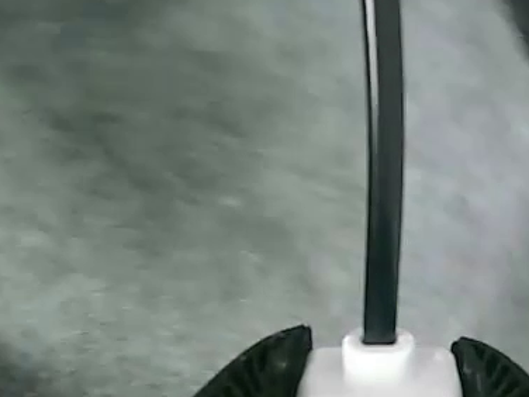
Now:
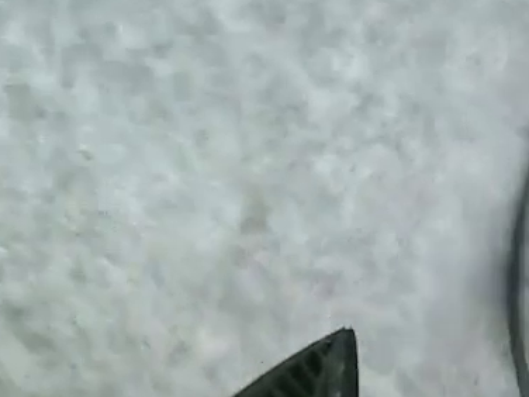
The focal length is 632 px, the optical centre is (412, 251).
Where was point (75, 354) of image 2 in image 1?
hidden
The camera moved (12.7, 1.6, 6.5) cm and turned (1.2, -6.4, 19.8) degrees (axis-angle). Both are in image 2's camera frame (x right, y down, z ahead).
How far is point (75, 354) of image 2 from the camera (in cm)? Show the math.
In image 1: hidden, so can't triangulate
Depth ~ 17.2 cm
